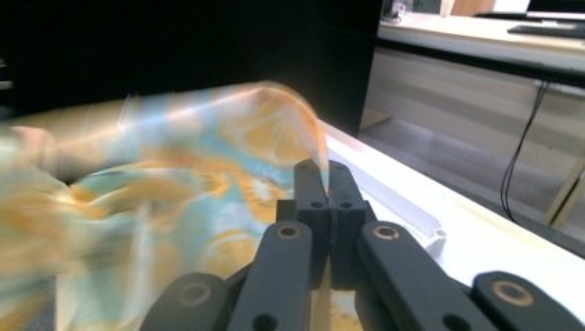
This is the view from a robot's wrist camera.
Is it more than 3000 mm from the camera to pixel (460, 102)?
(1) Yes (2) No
(2) No
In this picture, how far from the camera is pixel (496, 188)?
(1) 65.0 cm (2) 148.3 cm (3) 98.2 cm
(2) 148.3 cm
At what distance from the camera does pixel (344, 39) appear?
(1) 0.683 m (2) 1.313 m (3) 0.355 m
(2) 1.313 m
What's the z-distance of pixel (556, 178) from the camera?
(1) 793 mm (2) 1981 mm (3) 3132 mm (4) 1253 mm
(4) 1253 mm
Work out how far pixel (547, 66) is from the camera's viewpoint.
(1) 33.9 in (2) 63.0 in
(1) 33.9 in
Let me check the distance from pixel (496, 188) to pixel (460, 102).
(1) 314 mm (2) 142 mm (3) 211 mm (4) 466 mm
(4) 466 mm
